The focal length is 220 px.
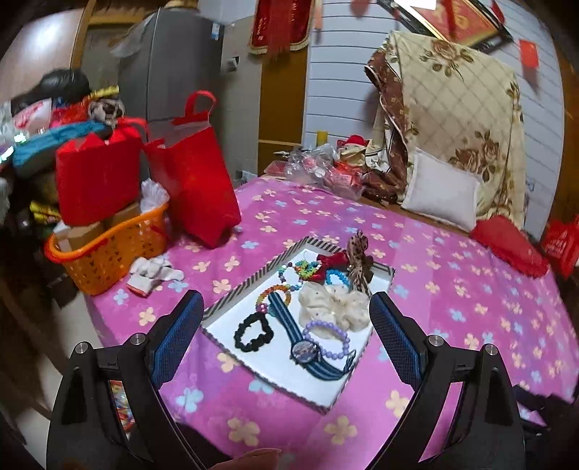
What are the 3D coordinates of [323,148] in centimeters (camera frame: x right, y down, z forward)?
(19.5, -46.2, 110.1)

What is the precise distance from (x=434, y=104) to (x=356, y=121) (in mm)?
485

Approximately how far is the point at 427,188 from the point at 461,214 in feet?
0.70

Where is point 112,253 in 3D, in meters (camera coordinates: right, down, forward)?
(-0.352, 0.035, 0.348)

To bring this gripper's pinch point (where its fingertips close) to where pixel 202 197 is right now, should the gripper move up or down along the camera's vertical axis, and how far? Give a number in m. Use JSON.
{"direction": "up", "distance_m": 0.114}

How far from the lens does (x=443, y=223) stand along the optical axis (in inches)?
33.37

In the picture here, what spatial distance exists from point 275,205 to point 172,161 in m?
0.43

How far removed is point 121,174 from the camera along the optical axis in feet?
1.11

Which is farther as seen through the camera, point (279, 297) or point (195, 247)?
point (195, 247)

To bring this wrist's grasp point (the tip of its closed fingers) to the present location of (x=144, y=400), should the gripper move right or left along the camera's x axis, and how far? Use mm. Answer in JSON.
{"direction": "left", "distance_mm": 41}

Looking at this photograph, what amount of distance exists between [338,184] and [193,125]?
2.276 ft

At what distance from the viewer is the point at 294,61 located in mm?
1101

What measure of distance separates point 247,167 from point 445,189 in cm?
136.8

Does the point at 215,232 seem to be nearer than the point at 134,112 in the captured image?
Yes

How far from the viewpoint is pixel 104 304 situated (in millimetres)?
314

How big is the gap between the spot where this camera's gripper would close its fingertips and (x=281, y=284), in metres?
0.30

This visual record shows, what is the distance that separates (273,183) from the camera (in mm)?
912

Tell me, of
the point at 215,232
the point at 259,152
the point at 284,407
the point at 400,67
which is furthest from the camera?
the point at 259,152

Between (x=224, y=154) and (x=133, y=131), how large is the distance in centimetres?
149.7

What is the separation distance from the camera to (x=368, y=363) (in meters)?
0.28

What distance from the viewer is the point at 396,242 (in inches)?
23.73

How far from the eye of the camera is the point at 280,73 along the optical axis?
3.873 feet

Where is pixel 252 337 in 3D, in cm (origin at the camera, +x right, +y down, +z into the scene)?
(-5.2, 15.4, 31.3)

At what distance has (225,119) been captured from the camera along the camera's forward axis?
1572 mm

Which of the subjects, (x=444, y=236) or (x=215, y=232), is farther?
(x=444, y=236)

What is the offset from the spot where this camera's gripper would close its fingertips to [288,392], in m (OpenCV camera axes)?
(0.003, 0.150, 0.087)

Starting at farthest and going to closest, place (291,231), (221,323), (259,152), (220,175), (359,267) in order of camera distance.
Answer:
(259,152) > (291,231) > (220,175) > (359,267) > (221,323)
